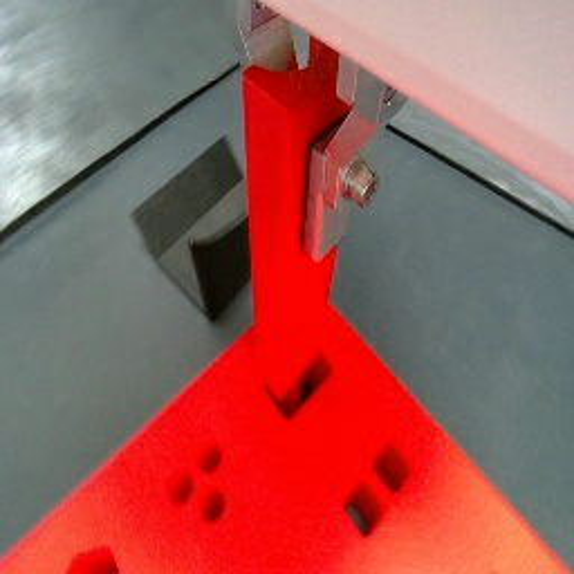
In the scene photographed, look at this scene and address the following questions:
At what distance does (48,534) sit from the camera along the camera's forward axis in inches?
7.37

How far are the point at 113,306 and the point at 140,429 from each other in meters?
0.099

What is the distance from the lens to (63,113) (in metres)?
0.388

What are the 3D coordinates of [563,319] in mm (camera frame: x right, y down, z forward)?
(244, 19, 298)

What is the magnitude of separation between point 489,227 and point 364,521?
0.262 metres

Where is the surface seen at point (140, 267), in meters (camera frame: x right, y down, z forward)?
(-0.136, -0.016, 0.340)

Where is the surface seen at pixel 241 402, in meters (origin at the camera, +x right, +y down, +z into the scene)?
(-0.025, 0.053, 0.220)

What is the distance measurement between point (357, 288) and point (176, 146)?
260mm

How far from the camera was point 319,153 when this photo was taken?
119mm

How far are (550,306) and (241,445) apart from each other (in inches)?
11.20

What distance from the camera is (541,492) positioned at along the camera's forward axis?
9.29 inches

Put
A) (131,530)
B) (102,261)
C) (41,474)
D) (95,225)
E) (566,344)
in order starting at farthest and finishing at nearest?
1. (95,225)
2. (102,261)
3. (566,344)
4. (41,474)
5. (131,530)

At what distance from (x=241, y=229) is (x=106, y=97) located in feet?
0.829

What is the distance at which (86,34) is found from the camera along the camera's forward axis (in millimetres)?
401

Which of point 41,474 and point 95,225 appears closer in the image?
point 41,474

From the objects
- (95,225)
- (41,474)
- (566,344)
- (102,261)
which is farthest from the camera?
(95,225)

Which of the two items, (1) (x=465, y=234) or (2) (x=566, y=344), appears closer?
(2) (x=566, y=344)

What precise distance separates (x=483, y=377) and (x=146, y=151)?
399 millimetres

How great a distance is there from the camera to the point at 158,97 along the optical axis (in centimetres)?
44.3

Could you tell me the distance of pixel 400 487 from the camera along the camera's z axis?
200 mm

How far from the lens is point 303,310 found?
181 mm

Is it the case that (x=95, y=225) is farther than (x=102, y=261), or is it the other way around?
(x=95, y=225)

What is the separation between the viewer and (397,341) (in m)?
0.293
